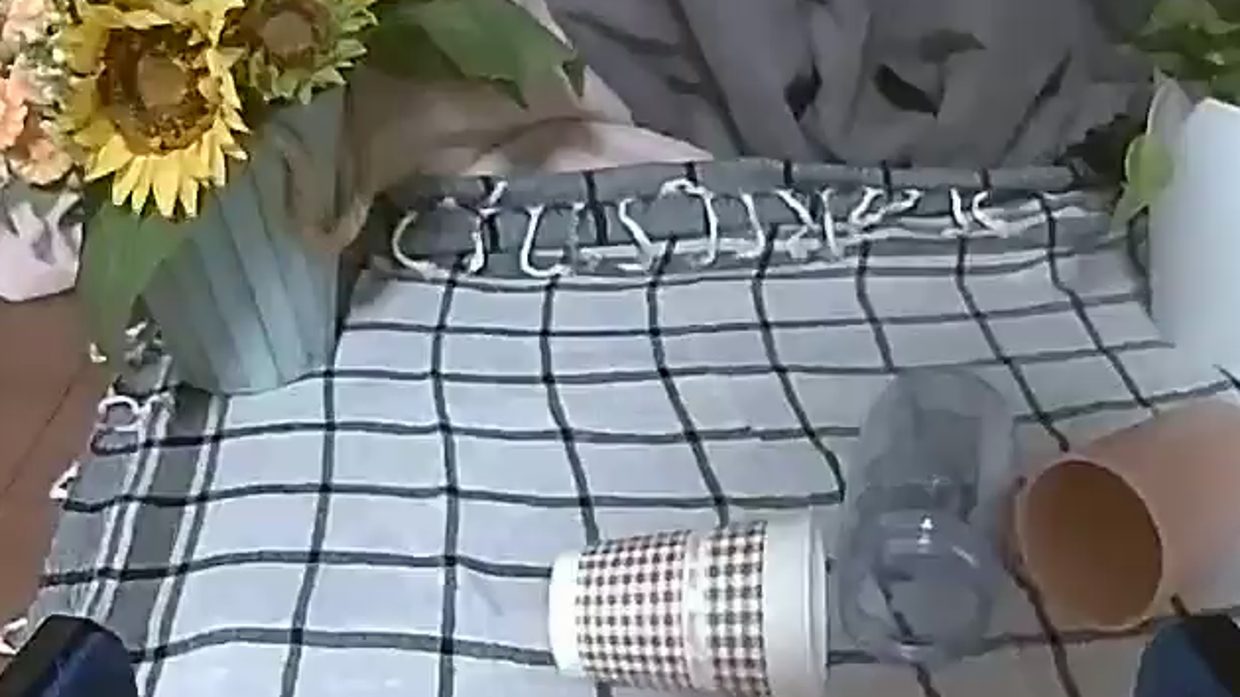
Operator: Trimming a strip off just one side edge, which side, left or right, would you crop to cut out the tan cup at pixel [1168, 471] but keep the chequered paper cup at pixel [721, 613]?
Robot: right
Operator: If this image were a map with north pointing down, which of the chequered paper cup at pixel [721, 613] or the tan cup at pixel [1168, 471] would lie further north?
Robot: the chequered paper cup
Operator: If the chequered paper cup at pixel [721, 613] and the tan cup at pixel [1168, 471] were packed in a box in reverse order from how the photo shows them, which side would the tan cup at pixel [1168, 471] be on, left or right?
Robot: left
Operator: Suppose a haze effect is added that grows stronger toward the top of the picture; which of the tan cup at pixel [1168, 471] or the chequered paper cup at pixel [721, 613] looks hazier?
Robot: the tan cup
